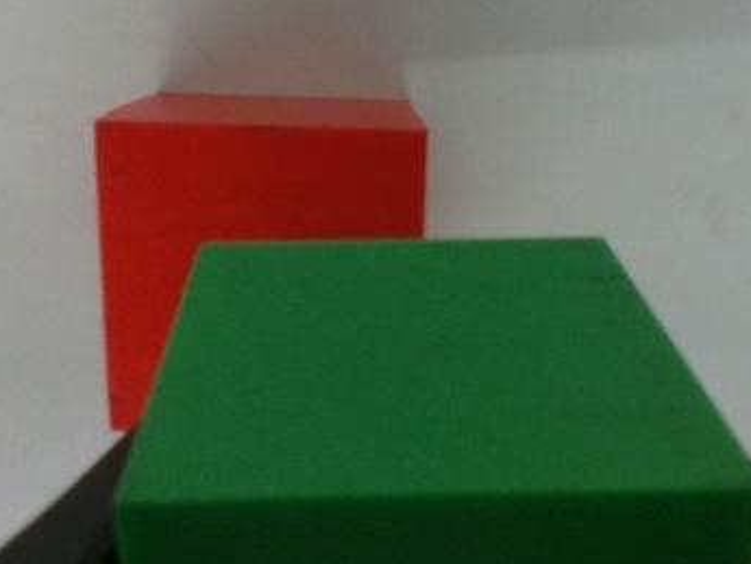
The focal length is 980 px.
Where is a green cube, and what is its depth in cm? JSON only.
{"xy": [440, 464], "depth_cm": 8.2}
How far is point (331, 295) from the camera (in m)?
0.111
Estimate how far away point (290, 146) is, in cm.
14.9
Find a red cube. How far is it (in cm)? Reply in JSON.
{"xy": [227, 166], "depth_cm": 14.9}
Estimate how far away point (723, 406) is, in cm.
20.6
